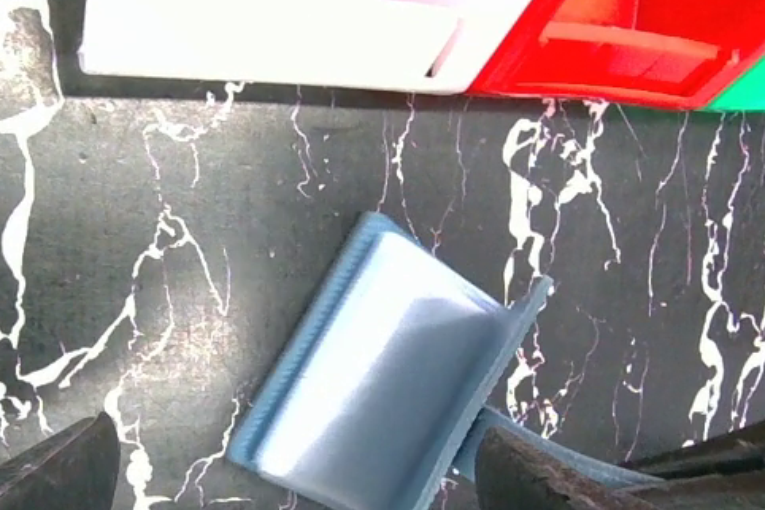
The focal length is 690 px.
In the direction the fingers point, how far is the red bin near (x=629, y=34) ahead of the jaws (centimetres)? Round it.
Answer: 14 centimeters
Must the end effector translate rightward to align with the red bin near (x=629, y=34)? Reply YES or NO.
Answer: YES
